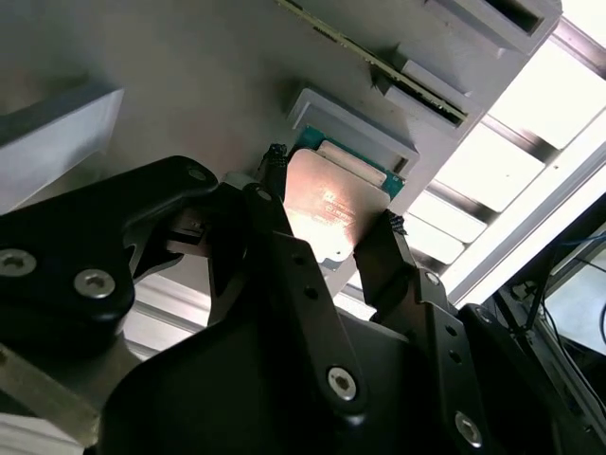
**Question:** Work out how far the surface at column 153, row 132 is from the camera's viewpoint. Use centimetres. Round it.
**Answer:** 17

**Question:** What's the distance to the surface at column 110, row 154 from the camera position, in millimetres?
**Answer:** 178

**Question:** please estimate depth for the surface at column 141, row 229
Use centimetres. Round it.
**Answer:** 9

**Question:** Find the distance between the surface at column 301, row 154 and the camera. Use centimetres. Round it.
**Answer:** 13

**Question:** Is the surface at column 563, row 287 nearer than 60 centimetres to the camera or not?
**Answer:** No.

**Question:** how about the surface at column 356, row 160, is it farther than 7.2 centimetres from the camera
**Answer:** Yes.

